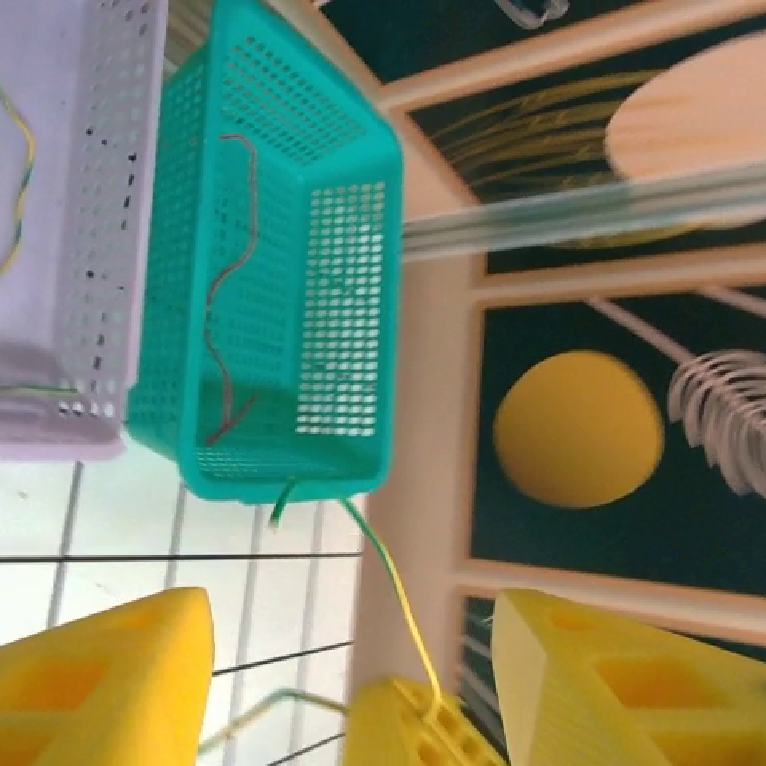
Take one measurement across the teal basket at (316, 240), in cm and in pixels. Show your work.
Actual size ~ 36.0 cm
Edges: (250, 501), (304, 37)
Size in the image = sqrt((304 - 250)**2 + (501 - 37)**2) = 467 px
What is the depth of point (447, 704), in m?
0.244
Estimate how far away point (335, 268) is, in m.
0.635
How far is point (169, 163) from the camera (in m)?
0.450
